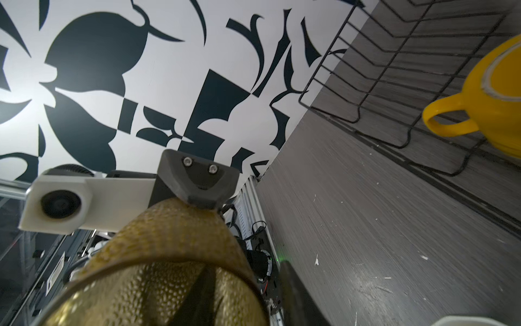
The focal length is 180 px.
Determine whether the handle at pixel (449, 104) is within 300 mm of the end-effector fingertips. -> yes
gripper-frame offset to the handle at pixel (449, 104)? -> right by 193 mm; up by 57 mm; forward by 123 mm
